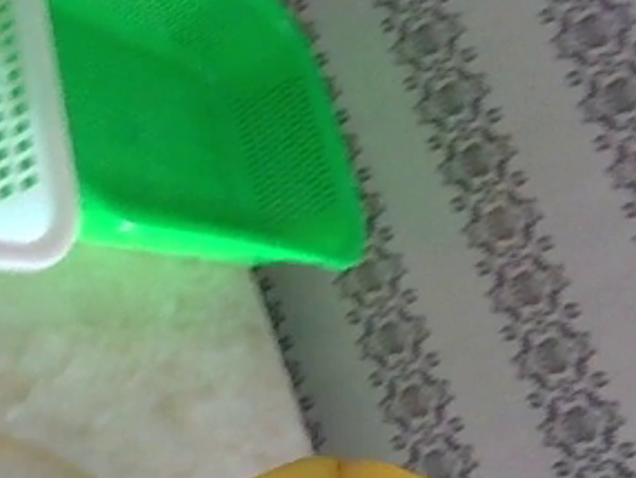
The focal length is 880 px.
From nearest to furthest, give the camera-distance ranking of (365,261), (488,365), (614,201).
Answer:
1. (614,201)
2. (488,365)
3. (365,261)

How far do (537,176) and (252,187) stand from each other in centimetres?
25.2

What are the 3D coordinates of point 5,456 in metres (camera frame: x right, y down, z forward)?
(-0.169, 0.118, 0.484)

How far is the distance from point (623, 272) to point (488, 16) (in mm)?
247

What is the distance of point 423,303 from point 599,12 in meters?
0.29

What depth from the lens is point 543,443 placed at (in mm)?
744

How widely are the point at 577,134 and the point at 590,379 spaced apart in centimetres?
20.3

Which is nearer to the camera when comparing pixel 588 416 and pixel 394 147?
pixel 588 416

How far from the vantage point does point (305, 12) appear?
32.90 inches

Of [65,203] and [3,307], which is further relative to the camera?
[3,307]

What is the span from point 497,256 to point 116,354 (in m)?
0.34

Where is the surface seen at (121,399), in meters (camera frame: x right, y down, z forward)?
(-0.128, 0.103, 0.578)

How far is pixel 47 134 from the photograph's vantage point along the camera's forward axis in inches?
17.62

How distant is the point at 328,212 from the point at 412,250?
8.8cm

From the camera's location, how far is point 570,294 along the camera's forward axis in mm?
731

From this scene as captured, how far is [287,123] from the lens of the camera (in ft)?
2.63

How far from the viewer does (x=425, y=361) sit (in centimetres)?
78.9

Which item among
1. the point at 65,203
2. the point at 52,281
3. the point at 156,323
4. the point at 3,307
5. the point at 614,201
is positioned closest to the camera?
the point at 65,203

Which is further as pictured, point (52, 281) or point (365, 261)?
point (365, 261)

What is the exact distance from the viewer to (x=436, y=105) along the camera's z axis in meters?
0.78

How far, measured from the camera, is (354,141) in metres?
0.82

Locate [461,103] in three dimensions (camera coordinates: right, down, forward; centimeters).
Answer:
(12.7, -12.1, 76.8)

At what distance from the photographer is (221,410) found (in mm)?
665
